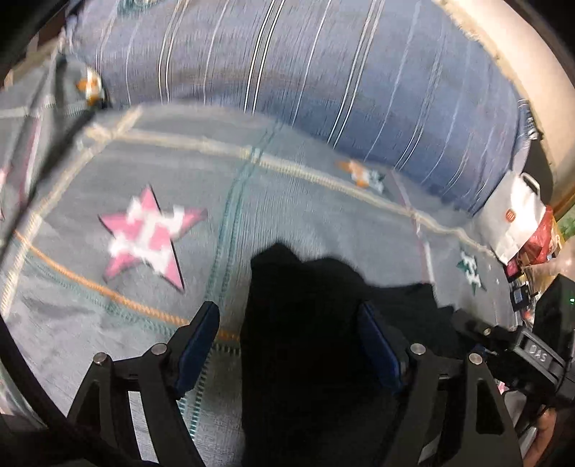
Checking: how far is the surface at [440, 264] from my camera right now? 25.2 centimeters from the camera.
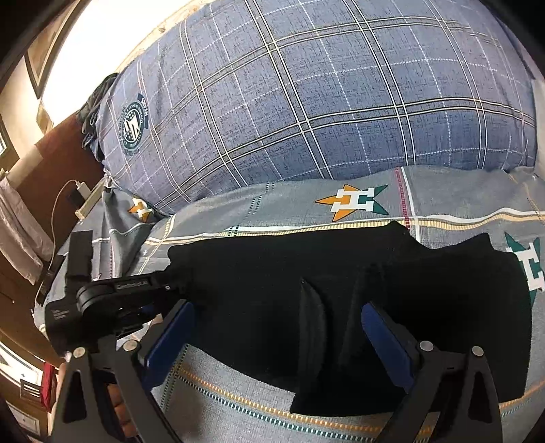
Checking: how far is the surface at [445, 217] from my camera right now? 18.0 centimeters from the camera.
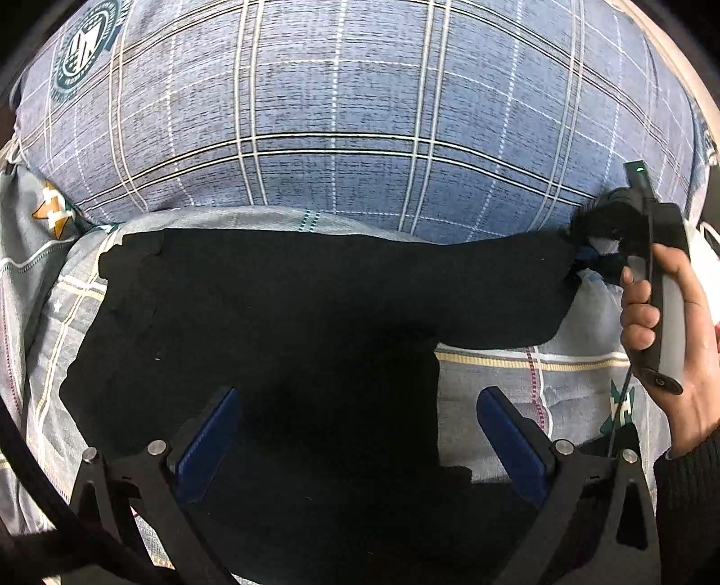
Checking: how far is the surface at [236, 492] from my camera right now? 13.6 centimeters from the camera.
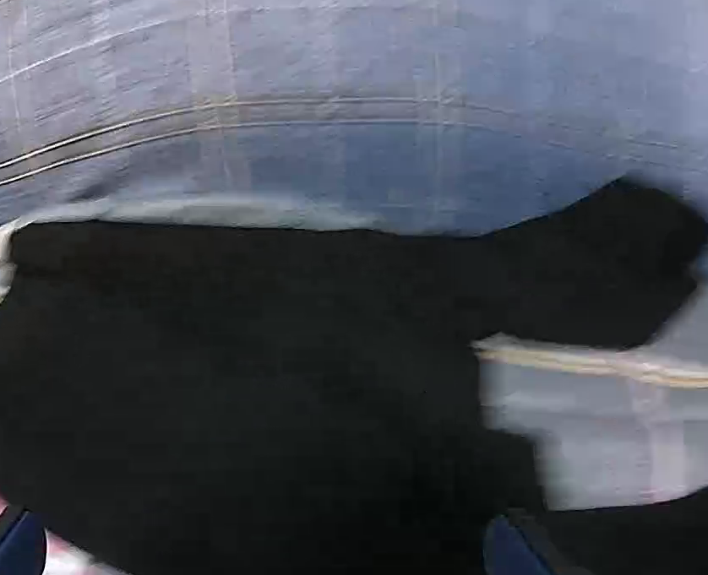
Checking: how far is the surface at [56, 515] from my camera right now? 19.7 centimeters from the camera.
